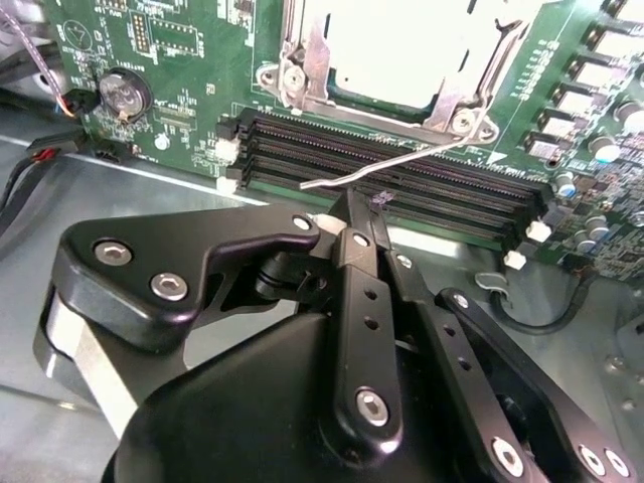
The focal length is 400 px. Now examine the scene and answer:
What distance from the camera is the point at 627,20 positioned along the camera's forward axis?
0.127 m

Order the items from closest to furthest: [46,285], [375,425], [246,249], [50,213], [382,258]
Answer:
[375,425]
[246,249]
[382,258]
[46,285]
[50,213]

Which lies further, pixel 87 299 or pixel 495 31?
pixel 495 31

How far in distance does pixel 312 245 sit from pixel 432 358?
4.4cm

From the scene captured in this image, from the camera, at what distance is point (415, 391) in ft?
0.266

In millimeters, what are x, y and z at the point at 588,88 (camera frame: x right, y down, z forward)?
(97, -55, 144)

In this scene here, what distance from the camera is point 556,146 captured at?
0.156m

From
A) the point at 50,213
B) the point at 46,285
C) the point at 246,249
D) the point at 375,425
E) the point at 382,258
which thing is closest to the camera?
the point at 375,425

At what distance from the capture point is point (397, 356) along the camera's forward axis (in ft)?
0.297

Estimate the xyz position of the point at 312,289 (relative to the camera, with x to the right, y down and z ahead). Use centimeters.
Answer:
(-0.2, 1.4, 11.4)

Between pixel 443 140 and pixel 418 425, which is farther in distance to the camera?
pixel 443 140

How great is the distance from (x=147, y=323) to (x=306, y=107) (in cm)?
12.7

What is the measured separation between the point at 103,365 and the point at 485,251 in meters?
0.195

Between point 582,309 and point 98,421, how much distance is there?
214 mm

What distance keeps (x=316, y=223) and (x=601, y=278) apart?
0.176 m

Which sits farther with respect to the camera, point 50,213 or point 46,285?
point 50,213

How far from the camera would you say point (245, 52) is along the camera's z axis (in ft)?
0.528

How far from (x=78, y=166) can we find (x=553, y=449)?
0.755ft

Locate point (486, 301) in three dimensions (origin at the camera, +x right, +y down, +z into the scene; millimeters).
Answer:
(81, 31, 195)

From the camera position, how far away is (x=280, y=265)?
0.353ft

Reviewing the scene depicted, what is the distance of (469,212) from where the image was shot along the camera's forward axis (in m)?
0.192

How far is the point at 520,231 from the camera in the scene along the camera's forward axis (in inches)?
7.15

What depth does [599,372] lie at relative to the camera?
17.2cm
